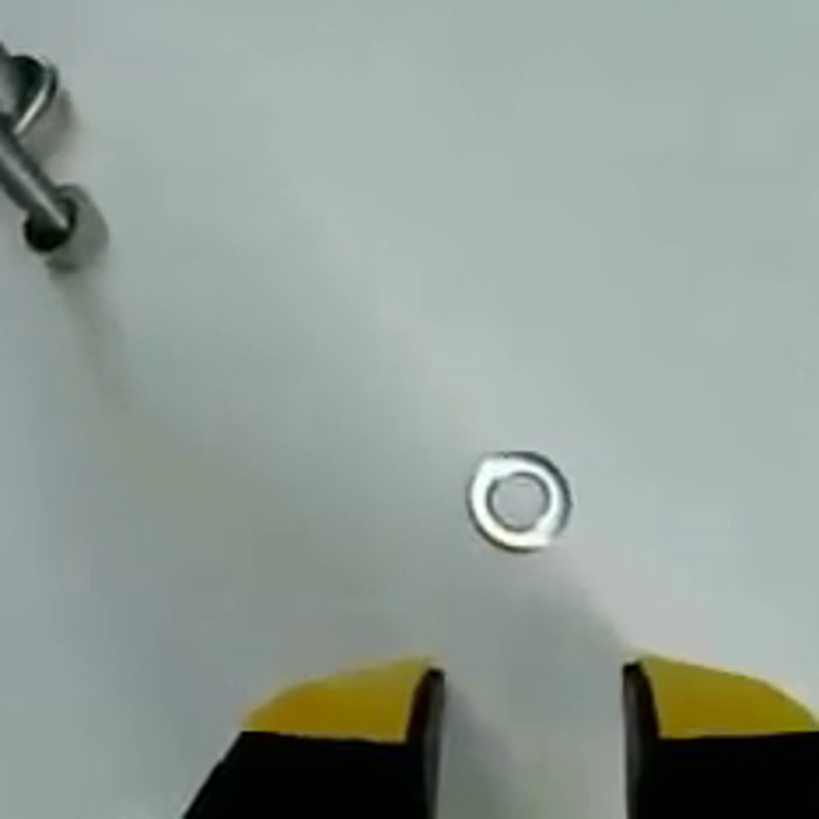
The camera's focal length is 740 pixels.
Any idea how wide the small steel washer at (512, 470) is?
2.0 centimeters

From where this photo was taken, how far away is the small steel washer at (512, 470)?
14.4 centimeters

